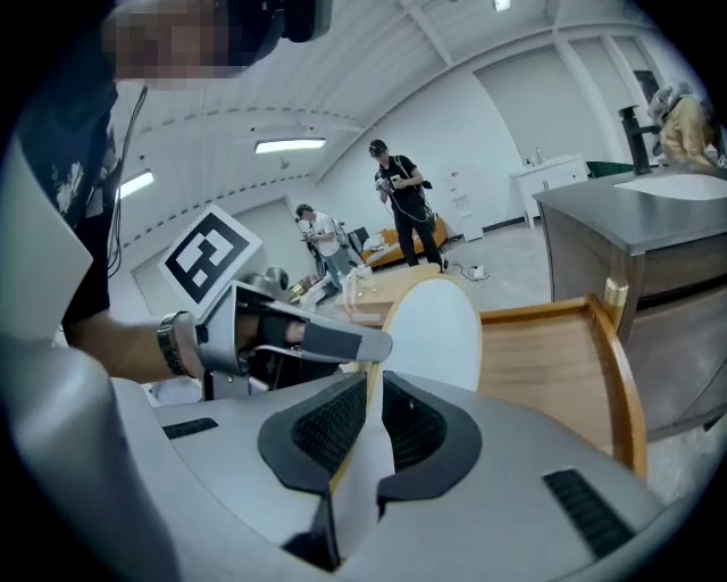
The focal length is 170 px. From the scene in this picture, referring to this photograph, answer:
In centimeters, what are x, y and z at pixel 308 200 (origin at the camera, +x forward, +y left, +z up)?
(373.3, 151.5, 216.6)

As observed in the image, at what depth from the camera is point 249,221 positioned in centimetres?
298.0

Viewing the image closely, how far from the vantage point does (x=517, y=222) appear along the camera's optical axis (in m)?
2.136

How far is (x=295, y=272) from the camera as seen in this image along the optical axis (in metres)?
3.650

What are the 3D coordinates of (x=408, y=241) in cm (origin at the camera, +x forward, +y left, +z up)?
(192.2, -42.6, 56.7)

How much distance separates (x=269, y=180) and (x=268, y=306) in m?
4.196

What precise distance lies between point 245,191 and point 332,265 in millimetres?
2586

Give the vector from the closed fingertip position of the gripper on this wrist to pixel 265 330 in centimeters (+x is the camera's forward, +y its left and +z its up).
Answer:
(0.4, 6.9, 2.5)

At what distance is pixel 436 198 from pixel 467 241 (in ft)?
3.050

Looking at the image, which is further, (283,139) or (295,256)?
(295,256)

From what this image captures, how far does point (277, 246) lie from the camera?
339.0 centimetres

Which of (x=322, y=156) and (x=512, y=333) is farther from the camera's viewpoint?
(x=322, y=156)

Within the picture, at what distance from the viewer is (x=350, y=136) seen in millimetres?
2679

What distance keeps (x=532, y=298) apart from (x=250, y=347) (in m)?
1.473

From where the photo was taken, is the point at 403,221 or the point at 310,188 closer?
the point at 403,221

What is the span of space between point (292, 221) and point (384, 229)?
213.6 centimetres

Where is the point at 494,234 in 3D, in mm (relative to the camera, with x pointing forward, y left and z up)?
(2229, -1873, 852)

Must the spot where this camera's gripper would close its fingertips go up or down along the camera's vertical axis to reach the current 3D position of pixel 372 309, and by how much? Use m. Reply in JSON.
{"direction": "down", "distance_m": 0.080}

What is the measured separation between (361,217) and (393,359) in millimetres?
4073

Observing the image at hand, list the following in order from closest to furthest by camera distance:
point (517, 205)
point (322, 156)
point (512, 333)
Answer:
point (512, 333) < point (517, 205) < point (322, 156)

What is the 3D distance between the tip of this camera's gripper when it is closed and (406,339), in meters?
0.058

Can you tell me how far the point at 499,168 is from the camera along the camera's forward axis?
1.880 meters

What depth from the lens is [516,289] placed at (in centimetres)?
111.4

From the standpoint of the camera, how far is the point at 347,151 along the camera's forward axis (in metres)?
3.021

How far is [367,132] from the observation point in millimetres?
2583

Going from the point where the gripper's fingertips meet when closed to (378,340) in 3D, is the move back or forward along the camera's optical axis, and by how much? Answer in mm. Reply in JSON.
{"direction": "forward", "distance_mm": 29}

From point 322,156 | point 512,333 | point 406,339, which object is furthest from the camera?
point 322,156
